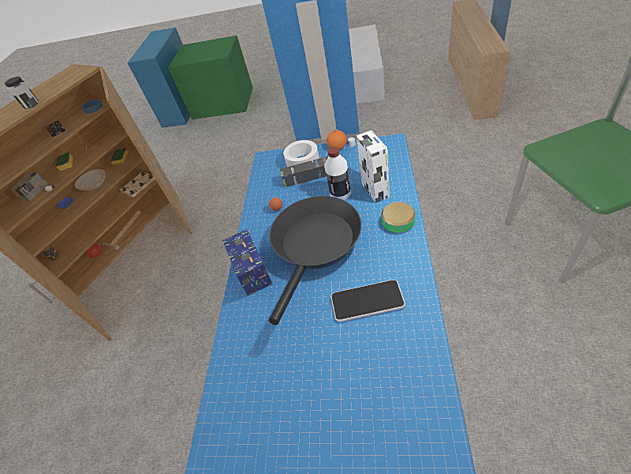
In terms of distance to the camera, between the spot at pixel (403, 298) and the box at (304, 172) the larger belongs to the box at (304, 172).
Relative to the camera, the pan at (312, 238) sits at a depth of 103.6 cm.
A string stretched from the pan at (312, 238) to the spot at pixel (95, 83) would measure 174.1 cm.
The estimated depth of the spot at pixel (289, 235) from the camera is 106.0 cm.
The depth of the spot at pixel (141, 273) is 218.1 cm.
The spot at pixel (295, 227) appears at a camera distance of 107.6 cm.
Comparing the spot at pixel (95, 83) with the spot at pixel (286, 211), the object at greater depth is the spot at pixel (95, 83).
